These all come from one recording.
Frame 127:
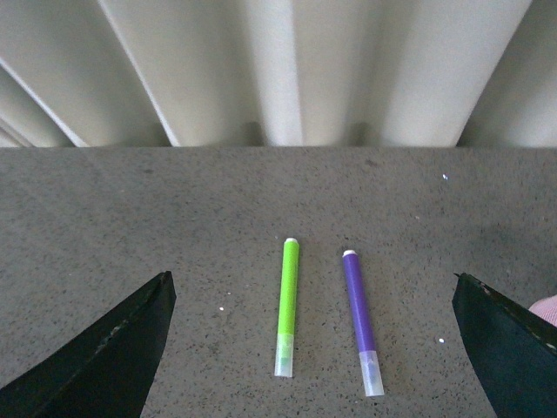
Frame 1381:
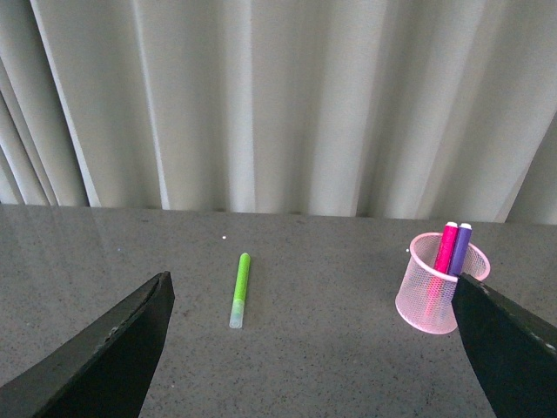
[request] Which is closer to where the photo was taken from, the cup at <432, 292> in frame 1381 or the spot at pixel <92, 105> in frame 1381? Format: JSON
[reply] {"answer": "cup at <432, 292> in frame 1381"}
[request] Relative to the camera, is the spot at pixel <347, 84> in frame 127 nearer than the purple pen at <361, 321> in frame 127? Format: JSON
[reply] {"answer": false}
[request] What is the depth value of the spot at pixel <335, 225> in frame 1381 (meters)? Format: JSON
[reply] {"answer_m": 0.638}
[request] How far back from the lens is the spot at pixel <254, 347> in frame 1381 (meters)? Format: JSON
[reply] {"answer_m": 0.403}
